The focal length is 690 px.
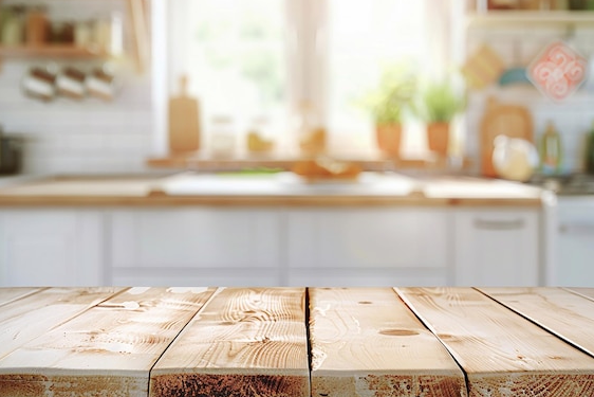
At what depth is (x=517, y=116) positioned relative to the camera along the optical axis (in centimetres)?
324

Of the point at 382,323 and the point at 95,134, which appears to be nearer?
the point at 382,323

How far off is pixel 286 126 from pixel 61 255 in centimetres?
139

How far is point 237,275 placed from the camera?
2.38 metres

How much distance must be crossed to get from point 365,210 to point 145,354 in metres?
1.74

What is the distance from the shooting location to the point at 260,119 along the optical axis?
10.8 feet

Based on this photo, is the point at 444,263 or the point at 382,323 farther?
the point at 444,263

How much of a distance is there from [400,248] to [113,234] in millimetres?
987

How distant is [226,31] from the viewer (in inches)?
134

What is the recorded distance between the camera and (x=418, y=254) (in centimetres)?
238

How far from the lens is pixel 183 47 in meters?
3.42

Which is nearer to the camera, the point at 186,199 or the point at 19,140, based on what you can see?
the point at 186,199

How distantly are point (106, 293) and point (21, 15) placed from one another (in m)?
2.44

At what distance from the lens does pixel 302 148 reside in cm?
327

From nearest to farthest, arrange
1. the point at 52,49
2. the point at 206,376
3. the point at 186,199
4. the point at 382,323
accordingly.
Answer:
the point at 206,376, the point at 382,323, the point at 186,199, the point at 52,49

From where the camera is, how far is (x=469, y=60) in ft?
10.6

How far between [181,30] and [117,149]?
0.68 meters

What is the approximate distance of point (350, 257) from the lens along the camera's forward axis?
238 cm

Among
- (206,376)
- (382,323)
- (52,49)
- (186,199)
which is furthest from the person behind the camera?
(52,49)

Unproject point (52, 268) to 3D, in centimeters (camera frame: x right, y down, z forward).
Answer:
(-85, 24, 241)

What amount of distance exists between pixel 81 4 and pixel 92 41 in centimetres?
29

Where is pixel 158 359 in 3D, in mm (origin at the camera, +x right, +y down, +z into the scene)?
(-131, 152, 659)

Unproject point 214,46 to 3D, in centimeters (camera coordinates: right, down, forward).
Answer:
(-41, -75, 340)
